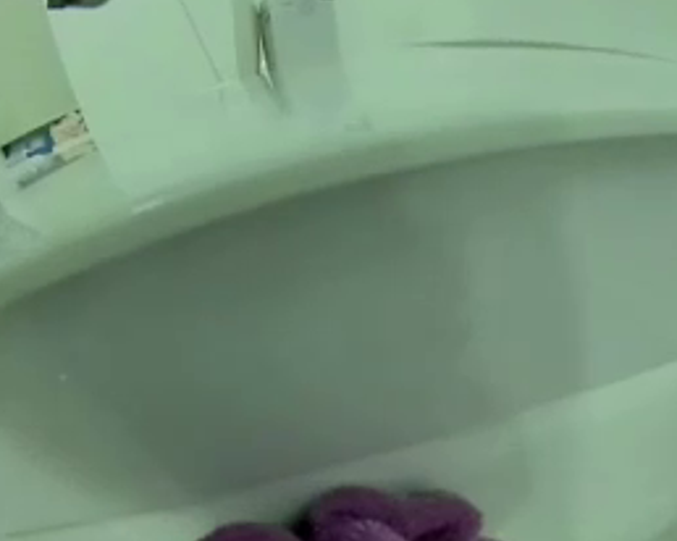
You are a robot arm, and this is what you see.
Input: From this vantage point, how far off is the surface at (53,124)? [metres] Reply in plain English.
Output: The surface at (53,124) has a depth from the camera of 2.633 m.
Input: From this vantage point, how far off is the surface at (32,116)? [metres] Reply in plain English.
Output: The surface at (32,116) has a depth from the camera of 2.574 m.
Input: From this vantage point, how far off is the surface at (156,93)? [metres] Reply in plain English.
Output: The surface at (156,93) has a depth from the camera of 2.545 m.
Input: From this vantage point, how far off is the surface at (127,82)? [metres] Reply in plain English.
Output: The surface at (127,82) has a depth from the camera of 2.496 m.
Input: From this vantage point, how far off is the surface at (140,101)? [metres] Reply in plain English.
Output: The surface at (140,101) has a depth from the camera of 2.555 m.
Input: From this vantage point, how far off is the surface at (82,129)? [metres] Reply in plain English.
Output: The surface at (82,129) has a depth from the camera of 2.671 m.
